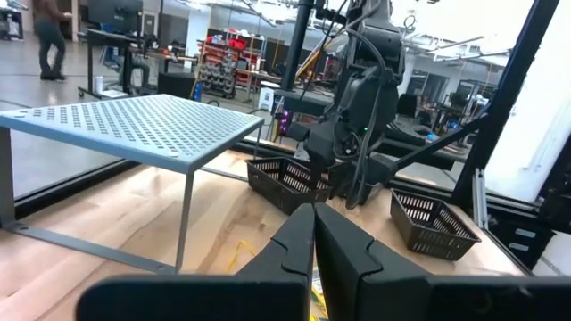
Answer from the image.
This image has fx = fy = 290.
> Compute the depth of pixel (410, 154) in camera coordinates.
0.718 metres.
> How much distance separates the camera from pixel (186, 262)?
0.344 metres.
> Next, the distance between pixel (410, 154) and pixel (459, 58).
3.465 metres.
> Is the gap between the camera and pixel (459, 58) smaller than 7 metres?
Yes.
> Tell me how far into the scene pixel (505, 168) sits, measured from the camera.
3.650 metres.
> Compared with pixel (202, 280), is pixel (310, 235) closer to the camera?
No.
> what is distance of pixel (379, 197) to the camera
0.675 metres.
